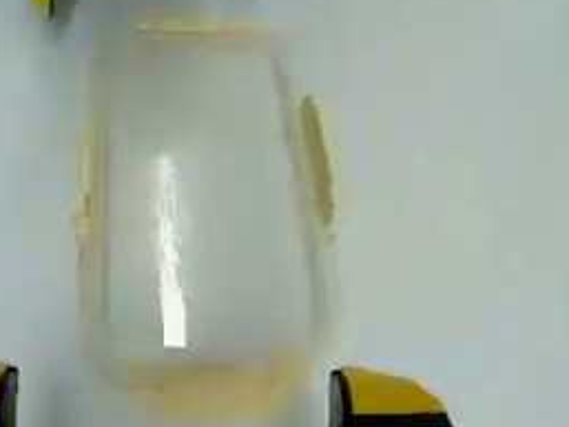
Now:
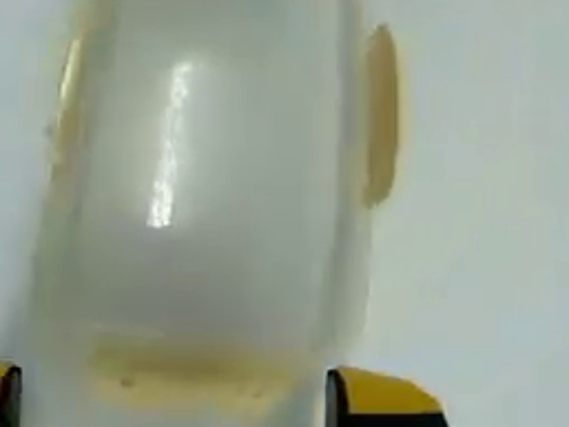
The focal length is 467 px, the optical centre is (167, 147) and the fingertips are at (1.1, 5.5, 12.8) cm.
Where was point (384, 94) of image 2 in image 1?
[321, 149]
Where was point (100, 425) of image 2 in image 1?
[144, 426]
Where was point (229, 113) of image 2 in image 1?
[204, 187]
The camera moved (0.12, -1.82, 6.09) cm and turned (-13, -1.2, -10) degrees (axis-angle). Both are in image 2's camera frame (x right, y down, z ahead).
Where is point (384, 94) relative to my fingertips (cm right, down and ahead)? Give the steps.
Same point in image 1: (321, 149)
Lens distortion: too large to triangulate
Estimated depth: about 17.1 cm
Right of the camera: about 8.6 cm
Down from the camera: about -2.1 cm
From the fingertips = (right, down, depth) - fingertips = (8.6, -2.1, 17.1) - (1.1, 5.5, 12.8) = (7.5, -7.6, 4.3) cm
Between the fingers? no
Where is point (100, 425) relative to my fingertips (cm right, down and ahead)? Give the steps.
Same point in image 1: (144, 426)
Lens distortion: noticeable, but triangulation still works here
Corrected for the turn = (144, 426) rotated by (13, 1.2, 10) degrees = (121, 291)
Parallax in y = 291 - 425 = -134 px
Pixels from centre = 291 - 147 = 144 px
Depth = (focal length * move down - pixels from centre * move ahead) / parallax = (467 * (-1.82) - 144 * 6.09) / (-134) = (-849.94 - 876.96) / (-134) = -1726.9 / (-134) = 12.9 cm
Right of the camera: about -2.1 cm
Down from the camera: about 8.9 cm
From the fingertips = (right, down, depth) - fingertips = (-2.1, 8.9, 12.9) - (1.1, 5.5, 12.8) = (-3.2, 3.4, 0.1) cm
Between the fingers? no
